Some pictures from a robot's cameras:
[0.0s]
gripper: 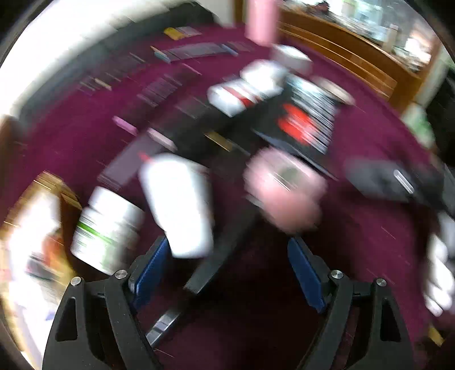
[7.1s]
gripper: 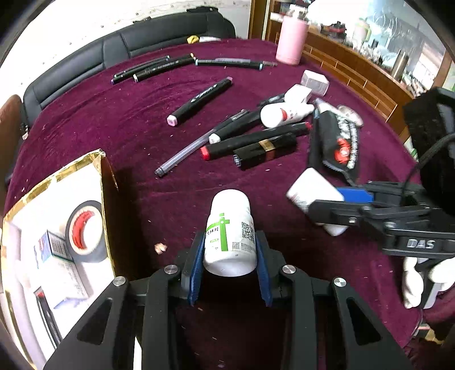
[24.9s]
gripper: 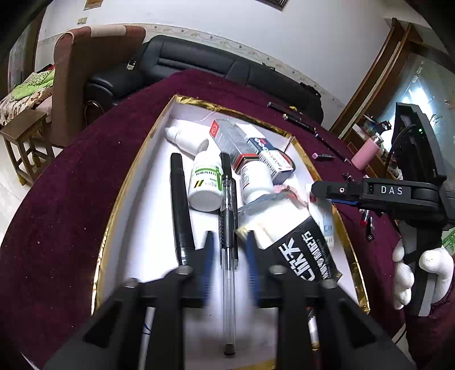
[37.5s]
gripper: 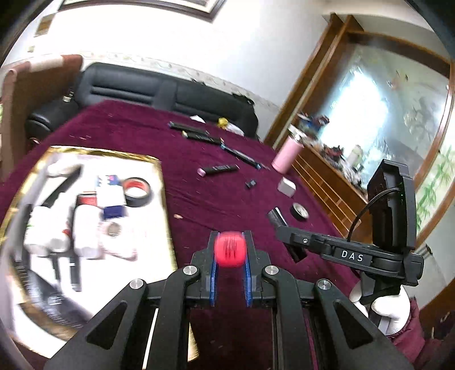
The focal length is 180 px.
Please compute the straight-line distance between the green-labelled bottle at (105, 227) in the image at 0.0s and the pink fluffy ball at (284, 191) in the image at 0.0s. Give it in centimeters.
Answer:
I'd say 12.3 cm.
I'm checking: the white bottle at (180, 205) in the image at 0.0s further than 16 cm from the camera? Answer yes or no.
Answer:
no
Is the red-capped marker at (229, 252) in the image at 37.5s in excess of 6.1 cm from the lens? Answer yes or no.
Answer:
yes
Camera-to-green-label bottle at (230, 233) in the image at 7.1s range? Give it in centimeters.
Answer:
I'd estimate 10.1 cm.
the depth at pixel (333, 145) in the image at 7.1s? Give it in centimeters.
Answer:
15.5 cm, roughly.
